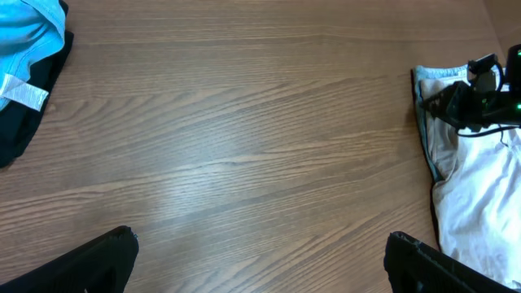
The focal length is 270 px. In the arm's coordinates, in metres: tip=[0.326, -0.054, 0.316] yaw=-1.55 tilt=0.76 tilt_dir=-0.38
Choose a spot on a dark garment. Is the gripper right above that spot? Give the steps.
Dark garment: pixel (20, 118)
Going straight down, the gripper lands at: (182, 216)
Gap right in the picture ≈ -0.200 m
Gap up in the picture ≈ 0.112 m
Picture right, in the arm's axes = (cos(yaw), sin(yaw)) = (cos(-1.55), sin(-1.55)) = (0.021, -1.000)
Picture up, in the arm's axes = (-sin(yaw), cos(yaw)) = (1.000, 0.021)
Move = gap right × picture right + gap up × picture up = -0.200 × (0.021, -1.000) + 0.112 × (1.000, 0.021) = (0.108, 0.202) m
New position = tip + move = (0.326, -0.054) + (0.108, 0.202) = (0.434, 0.148) m
Distance to move = √(0.108² + 0.202²) = 0.229 m
Lined up (within 0.02 m)? 0.229 ≥ 0.02, so no
